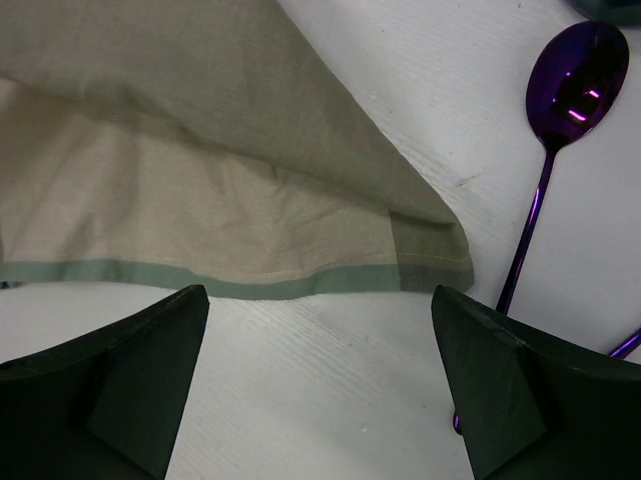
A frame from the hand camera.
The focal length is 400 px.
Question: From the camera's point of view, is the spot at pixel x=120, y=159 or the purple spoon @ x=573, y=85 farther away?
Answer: The more distant is the spot at pixel x=120, y=159.

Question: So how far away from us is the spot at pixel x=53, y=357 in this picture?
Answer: Looks like 3.1 in.

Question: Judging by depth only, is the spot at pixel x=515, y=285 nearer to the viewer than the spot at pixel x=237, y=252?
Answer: Yes.

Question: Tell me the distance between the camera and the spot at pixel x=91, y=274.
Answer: 10.3 in.

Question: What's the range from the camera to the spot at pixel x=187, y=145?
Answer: Roughly 9.6 in.

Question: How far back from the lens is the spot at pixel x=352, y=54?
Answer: Estimated at 8.7 in.

